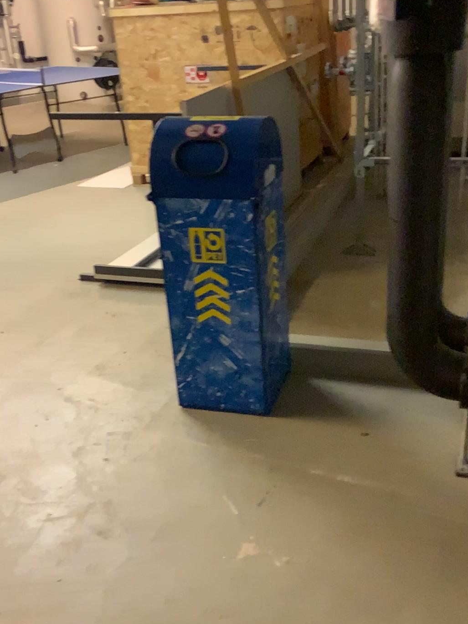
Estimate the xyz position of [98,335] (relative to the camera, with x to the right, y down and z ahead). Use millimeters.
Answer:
(-645, 109, 3477)

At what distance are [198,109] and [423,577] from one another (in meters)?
2.91

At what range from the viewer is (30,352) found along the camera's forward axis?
3360 millimetres

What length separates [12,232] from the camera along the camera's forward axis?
501cm

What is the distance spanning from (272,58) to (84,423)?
3.03m

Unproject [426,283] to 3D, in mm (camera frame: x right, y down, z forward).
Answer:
(569, -83, 2112)

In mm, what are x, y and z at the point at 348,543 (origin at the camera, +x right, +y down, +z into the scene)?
(329, 666, 2080)

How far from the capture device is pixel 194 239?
8.15 feet

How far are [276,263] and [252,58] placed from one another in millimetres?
2430

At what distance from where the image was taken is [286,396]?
9.35 feet

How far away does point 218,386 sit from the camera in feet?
8.96

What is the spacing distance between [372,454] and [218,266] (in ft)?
2.74

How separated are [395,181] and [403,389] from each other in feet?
3.59

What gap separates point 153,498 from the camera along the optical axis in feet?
7.67

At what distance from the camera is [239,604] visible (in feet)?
6.26

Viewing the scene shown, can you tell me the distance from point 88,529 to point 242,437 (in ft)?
2.15

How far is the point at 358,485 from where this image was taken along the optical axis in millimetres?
2318

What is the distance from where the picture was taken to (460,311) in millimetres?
3452
